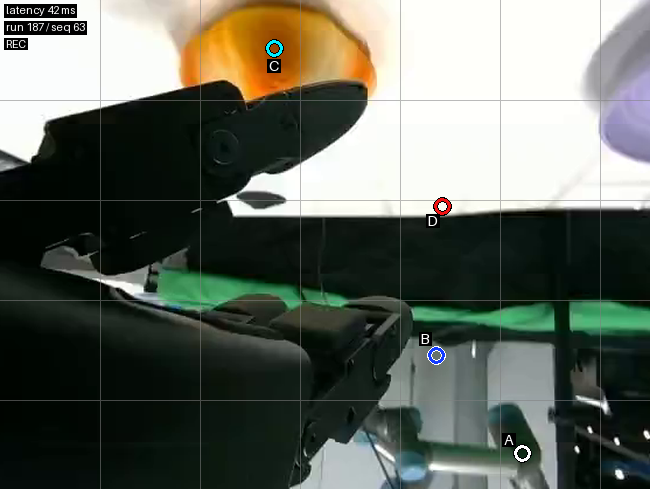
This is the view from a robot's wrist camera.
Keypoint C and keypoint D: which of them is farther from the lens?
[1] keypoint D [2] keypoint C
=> [1] keypoint D
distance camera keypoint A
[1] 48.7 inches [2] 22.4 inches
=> [1] 48.7 inches
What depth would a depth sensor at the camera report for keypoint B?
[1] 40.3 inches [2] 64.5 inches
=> [2] 64.5 inches
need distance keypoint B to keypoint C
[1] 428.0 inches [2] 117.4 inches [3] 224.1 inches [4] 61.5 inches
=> [4] 61.5 inches
